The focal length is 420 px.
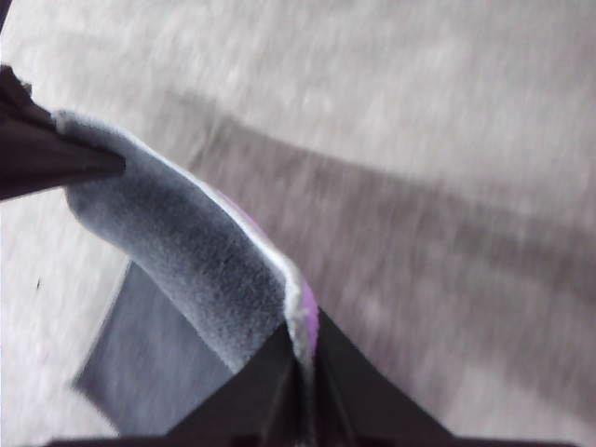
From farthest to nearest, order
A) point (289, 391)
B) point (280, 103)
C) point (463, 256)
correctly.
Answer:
point (280, 103)
point (463, 256)
point (289, 391)

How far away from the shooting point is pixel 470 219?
0.163m

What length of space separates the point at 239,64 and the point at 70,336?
253 millimetres

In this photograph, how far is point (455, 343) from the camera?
158 millimetres

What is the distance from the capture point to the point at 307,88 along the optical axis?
23.2 cm

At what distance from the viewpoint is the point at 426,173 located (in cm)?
17.8

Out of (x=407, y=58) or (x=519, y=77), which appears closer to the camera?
(x=519, y=77)

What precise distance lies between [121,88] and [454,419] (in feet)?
1.199

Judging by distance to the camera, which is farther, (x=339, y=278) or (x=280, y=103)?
(x=280, y=103)

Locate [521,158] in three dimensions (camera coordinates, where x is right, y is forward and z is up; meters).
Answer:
(0.079, 0.156, 0.023)

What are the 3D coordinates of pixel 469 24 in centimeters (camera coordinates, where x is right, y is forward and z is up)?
(7.0, 18.0, 8.4)

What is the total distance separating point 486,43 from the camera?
0.174 m

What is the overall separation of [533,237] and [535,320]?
28mm

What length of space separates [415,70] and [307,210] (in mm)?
83

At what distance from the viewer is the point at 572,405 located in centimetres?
13.3

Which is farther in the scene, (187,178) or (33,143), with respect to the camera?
(187,178)

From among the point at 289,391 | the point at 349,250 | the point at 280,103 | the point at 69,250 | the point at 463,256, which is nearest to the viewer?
the point at 289,391

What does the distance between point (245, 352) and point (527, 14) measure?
180 millimetres

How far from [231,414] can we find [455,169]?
0.441ft

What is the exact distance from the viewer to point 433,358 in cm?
16.2

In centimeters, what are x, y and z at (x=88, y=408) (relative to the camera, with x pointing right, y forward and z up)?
(-15.5, 30.2, -13.3)

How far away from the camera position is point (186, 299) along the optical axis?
0.209m

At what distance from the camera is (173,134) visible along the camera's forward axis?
308 mm
